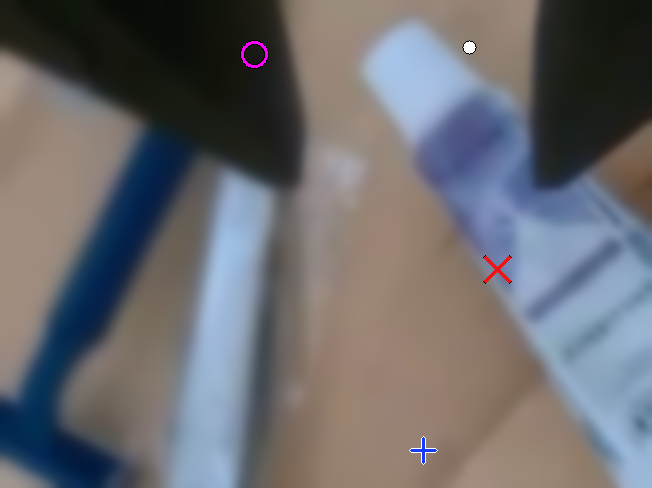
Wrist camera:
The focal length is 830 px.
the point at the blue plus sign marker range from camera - 15.1cm
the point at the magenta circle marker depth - 9.3cm
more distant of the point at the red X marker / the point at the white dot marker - the point at the white dot marker
